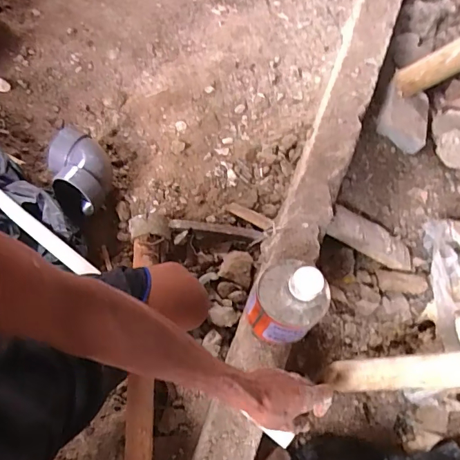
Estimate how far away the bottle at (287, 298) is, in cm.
61.7
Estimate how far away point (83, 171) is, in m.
0.760
